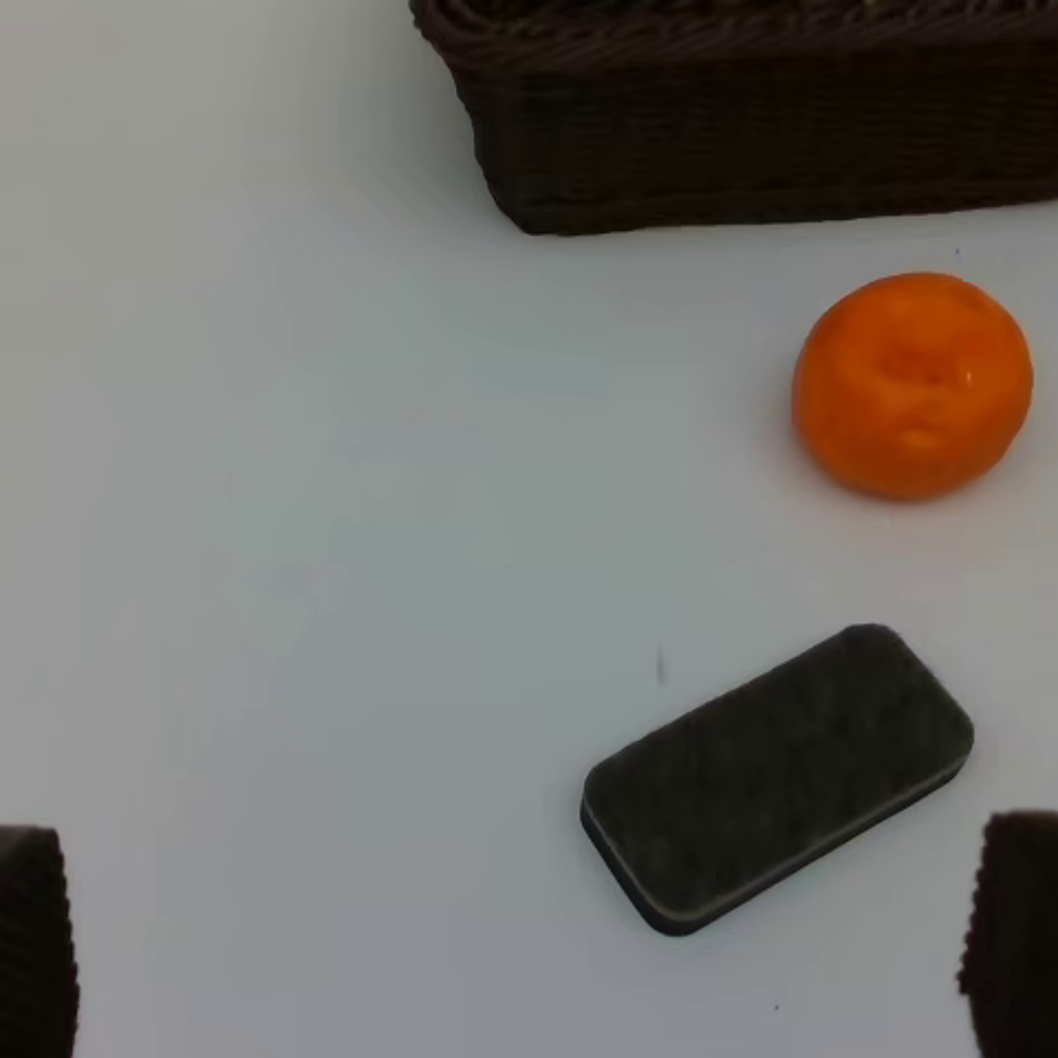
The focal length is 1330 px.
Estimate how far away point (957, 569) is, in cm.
43.7
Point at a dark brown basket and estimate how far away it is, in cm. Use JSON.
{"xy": [624, 115], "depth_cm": 46.4}
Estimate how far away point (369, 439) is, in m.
0.467
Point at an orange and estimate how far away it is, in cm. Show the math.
Position in the image: (913, 380)
Opposite edges: (913, 274), (913, 499)
Size in pixels = 499 - 274 = 225 px
Physical size: about 7.4 cm
Distance from the camera = focal length * physical size / size in pixels = 1330 * 7.4 / 225 = 43.7 cm
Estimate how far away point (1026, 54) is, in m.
0.455
